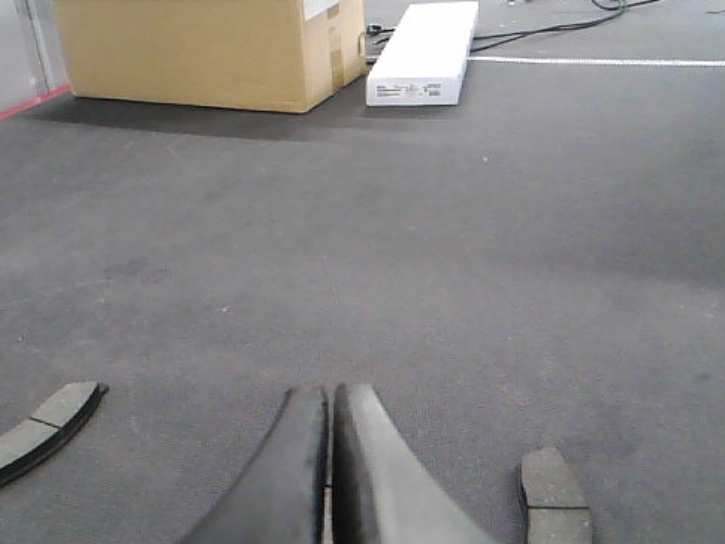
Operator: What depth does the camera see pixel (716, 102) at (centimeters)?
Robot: Looks like 104.6 cm.
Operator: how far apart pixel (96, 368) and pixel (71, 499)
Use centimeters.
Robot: My estimate is 13.8 cm.
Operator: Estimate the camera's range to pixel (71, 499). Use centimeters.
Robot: The camera is 45.8 cm from pixel (71, 499).
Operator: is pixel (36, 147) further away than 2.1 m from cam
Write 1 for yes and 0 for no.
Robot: 0
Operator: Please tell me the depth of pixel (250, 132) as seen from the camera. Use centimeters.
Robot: The camera is 105.8 cm from pixel (250, 132).
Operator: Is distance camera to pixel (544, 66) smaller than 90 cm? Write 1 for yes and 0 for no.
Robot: 0
